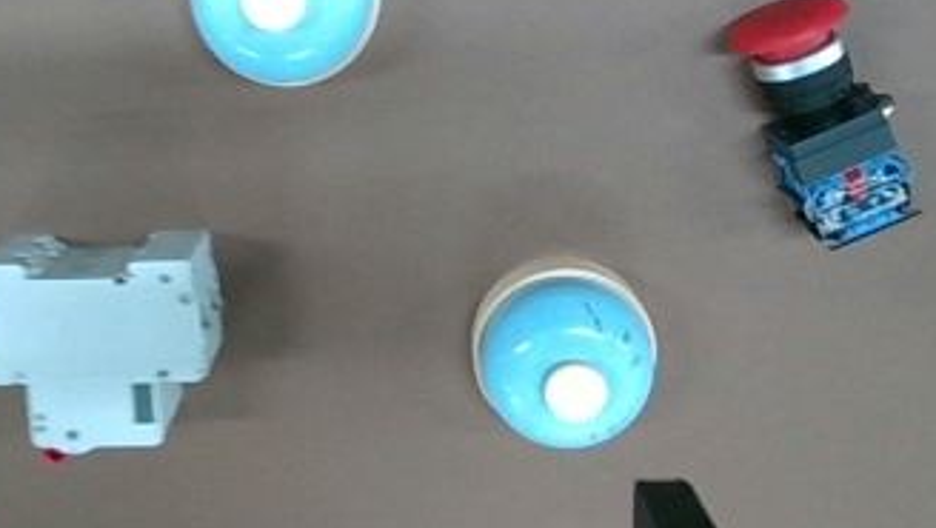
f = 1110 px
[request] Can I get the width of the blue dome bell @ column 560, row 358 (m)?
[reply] approximately 0.062 m
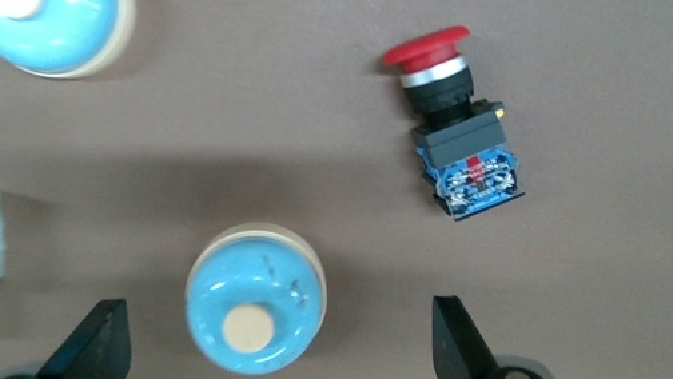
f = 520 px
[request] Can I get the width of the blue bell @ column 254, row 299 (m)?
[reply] approximately 0.060 m
